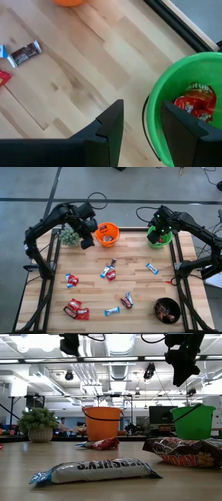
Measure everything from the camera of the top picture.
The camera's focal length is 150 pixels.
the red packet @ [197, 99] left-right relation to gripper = Right
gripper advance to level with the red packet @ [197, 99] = 13.6 centimetres
